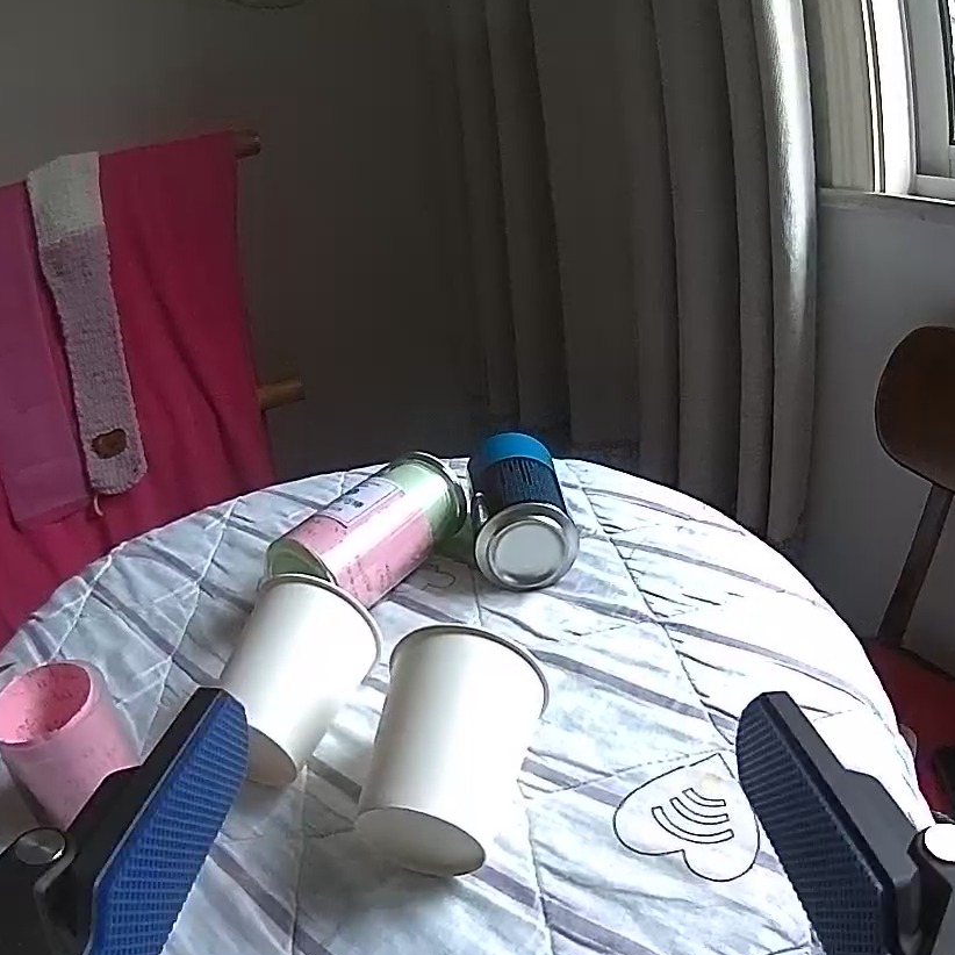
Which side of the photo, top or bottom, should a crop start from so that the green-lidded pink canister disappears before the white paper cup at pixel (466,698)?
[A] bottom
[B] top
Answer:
B
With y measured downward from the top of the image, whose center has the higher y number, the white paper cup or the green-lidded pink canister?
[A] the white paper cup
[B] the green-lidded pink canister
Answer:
A
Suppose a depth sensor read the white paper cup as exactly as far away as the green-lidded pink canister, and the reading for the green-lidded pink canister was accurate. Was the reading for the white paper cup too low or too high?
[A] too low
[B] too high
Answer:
B
